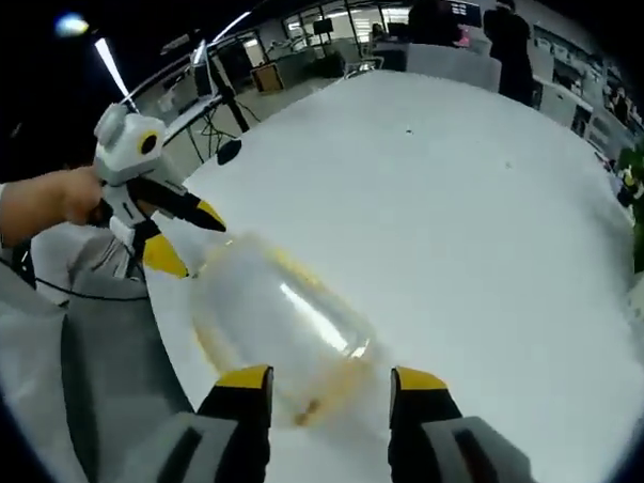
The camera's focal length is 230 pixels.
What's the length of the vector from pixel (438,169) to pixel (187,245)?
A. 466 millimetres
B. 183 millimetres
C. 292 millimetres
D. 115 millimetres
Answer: A
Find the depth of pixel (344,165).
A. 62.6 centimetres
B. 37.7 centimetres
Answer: B
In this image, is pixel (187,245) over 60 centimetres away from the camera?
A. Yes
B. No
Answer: B
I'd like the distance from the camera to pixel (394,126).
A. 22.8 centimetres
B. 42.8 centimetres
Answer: B
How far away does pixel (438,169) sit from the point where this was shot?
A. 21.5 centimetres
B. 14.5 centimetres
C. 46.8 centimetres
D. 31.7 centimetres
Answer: D
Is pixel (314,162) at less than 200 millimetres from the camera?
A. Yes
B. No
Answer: B
